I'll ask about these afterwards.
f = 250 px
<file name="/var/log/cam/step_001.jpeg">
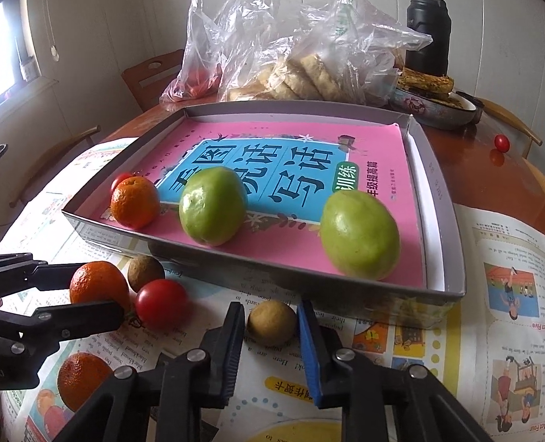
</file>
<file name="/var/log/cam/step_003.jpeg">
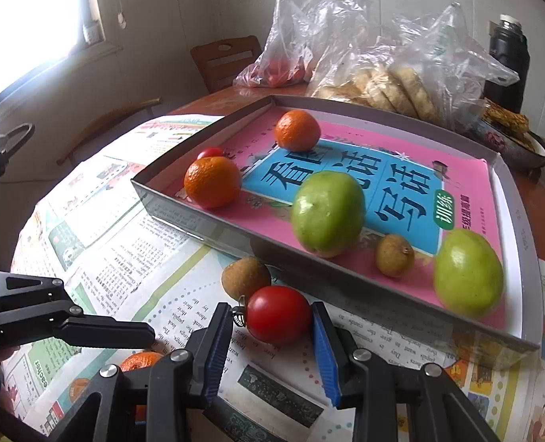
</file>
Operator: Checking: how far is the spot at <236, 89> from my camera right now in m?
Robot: By my estimate, the spot at <236, 89> is 0.529 m from the camera.
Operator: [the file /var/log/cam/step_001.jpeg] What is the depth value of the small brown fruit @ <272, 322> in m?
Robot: Along the camera's viewing axis, the small brown fruit @ <272, 322> is 0.104 m out.
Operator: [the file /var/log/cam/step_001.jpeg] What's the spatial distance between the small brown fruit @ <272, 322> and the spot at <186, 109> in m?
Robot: The Euclidean distance from the small brown fruit @ <272, 322> to the spot at <186, 109> measures 0.320 m.
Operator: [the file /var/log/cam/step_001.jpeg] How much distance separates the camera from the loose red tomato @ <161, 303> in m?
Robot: Looking through the camera, the loose red tomato @ <161, 303> is about 0.111 m away.
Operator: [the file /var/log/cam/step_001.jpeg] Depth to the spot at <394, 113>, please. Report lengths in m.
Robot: The z-distance from the camera to the spot at <394, 113> is 0.231 m.
